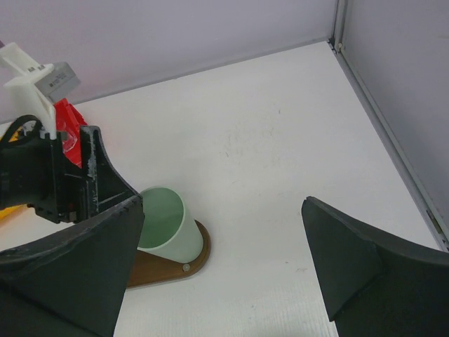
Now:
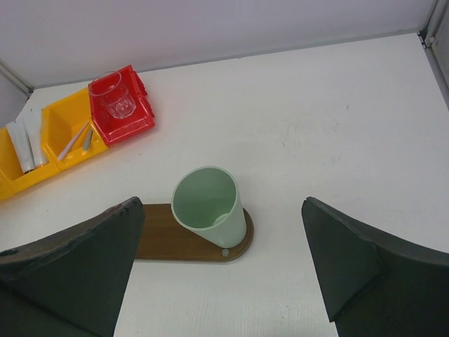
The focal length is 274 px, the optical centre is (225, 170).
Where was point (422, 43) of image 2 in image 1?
[332, 49]
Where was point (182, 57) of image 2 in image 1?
[119, 84]
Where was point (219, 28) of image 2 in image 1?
[150, 53]
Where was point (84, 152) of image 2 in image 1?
hidden
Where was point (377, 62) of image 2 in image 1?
[298, 68]
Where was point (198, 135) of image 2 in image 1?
[144, 158]
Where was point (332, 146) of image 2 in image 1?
[271, 149]
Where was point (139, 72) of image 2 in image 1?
[75, 104]
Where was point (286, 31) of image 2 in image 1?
[215, 50]
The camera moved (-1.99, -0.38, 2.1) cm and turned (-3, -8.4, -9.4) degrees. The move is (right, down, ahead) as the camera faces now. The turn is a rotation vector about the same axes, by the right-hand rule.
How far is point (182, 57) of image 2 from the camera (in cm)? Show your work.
Same point in image 1: (119, 84)
Lens distortion: small
Corrected for the turn = (119, 84) rotated by (3, 8.4, 9.4) degrees = (177, 59)
Shift in x = 177 − 182 = -5 px, too small to triangulate
Depth by eye ≈ 76.0 cm
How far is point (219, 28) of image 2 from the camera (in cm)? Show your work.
Same point in image 1: (150, 53)
Lens distortion: small
Corrected for the turn = (150, 53) rotated by (3, 8.4, 9.4) degrees = (211, 31)
Shift in x = 211 − 219 = -8 px, too small to triangulate
Depth by eye ≈ 67.7 cm
